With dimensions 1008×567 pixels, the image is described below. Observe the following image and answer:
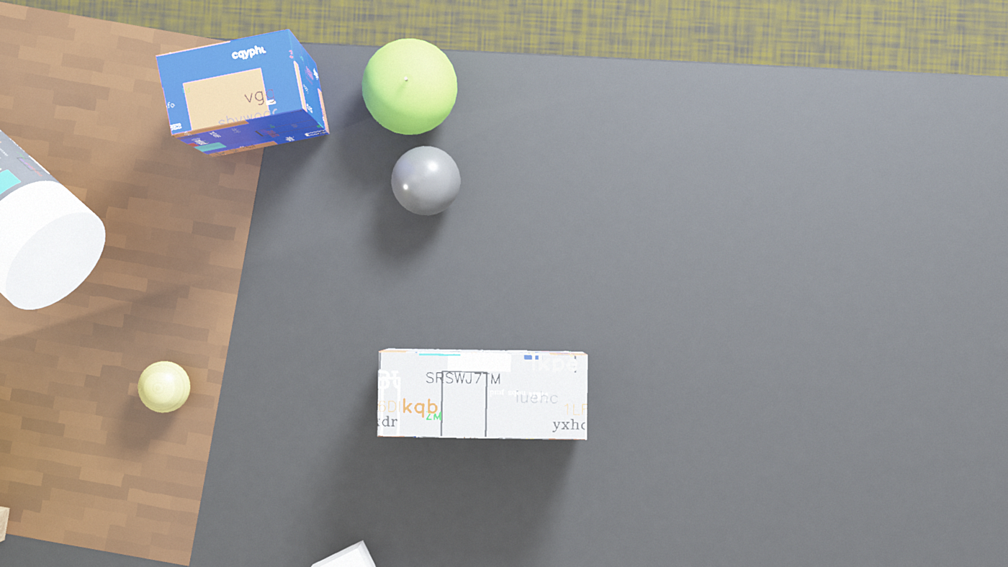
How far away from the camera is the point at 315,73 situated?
1297 millimetres

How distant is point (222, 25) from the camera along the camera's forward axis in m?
2.079

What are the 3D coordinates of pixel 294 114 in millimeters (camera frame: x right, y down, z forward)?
(-159, -129, 1176)

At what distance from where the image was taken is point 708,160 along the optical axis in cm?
131.7

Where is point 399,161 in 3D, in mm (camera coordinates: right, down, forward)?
(-87, -101, 1278)

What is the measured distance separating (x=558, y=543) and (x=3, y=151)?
552 mm

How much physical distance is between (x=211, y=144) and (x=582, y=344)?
1.154ft

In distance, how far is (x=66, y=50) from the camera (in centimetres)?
132.2

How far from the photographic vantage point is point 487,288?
1.316 meters

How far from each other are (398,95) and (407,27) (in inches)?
33.54

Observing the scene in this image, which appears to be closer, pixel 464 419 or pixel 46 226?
pixel 46 226

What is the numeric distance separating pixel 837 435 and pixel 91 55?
715mm

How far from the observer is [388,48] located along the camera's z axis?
1262 millimetres

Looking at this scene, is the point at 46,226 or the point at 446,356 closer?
the point at 46,226

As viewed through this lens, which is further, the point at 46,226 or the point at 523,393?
the point at 523,393

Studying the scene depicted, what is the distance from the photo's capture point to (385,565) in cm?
131.2

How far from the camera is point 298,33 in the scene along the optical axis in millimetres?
2078

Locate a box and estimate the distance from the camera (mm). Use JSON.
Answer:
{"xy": [482, 393], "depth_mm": 1218}
